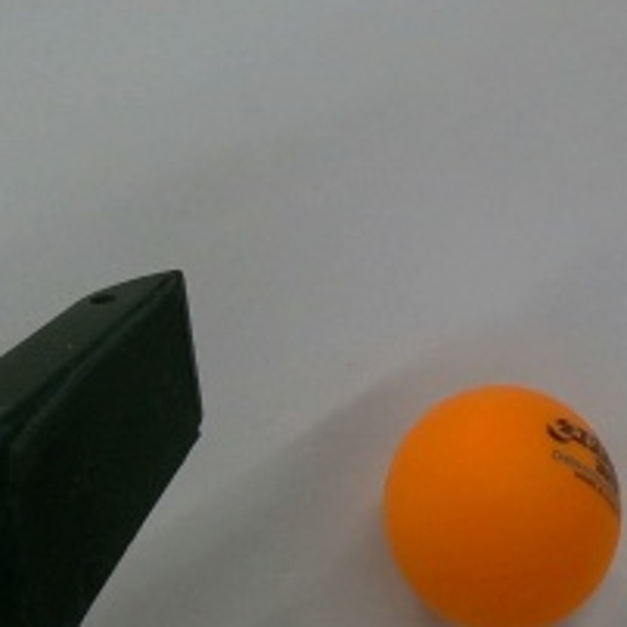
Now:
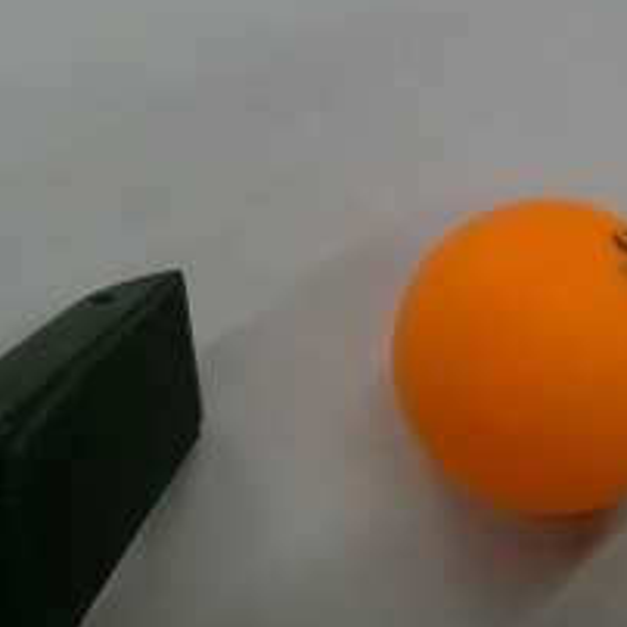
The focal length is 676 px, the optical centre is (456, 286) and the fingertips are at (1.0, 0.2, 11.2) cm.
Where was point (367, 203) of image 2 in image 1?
[363, 363]
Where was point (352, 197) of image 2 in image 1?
[347, 355]
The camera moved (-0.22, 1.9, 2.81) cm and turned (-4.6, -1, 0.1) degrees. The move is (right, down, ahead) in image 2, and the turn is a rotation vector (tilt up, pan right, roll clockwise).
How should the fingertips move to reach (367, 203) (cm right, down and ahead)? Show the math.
Same point in image 1: (363, 363)
Lens distortion: small
Without the rotation = (363, 363) rotated by (4.6, 1, -0.1) degrees = (376, 308)
Disparity in y = 308 − 203 = 105 px
Pixels from centre = 308 − 286 = 22 px
Depth = (focal length × move down − pixels from centre × move ahead) / disparity = (676 × 1.9 − 22 × 2.81) / 105 = (1284.4 − 61.82) / 105 = 1222.58 / 105 = 11.6 cm
Right of the camera = (x − centre x) × depth / focal length = (367 − 456) × 11.6 / 676 = -1.5 cm
Down from the camera = (y − centre y) × depth / focal length = (203 − 286) × 11.6 / 676 = -1.4 cm
Offset = (right, down, depth) − fingertips = (-1.5, -1.4, 11.6) − (1.0, 0.2, 11.2) = (-2.5, -1.6, 0.4) cm
Is that point where the fingertips would close? maybe
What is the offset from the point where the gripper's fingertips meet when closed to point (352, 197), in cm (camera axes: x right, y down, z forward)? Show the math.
Same point in image 1: (347, 355)
Lens distortion: small
Without the rotation = (347, 355) rotated by (4.6, 1, -0.1) degrees = (360, 301)
Disparity in y = 301 − 197 = 104 px
Pixels from centre = 301 − 286 = 15 px
Depth = (focal length × move down − pixels from centre × move ahead) / disparity = (676 × 1.9 − 15 × 2.81) / 104 = (1284.4 − 42.15) / 104 = 1242.25 / 104 = 11.9 cm
Right of the camera = (x − centre x) × depth / focal length = (352 − 456) × 11.9 / 676 = -1.8 cm
Down from the camera = (y − centre y) × depth / focal length = (197 − 286) × 11.9 / 676 = -1.6 cm
Offset = (right, down, depth) − fingertips = (-1.8, -1.6, 11.9) − (1.0, 0.2, 11.2) = (-2.8, -1.8, 0.7) cm
Is that point where the fingertips would close? maybe
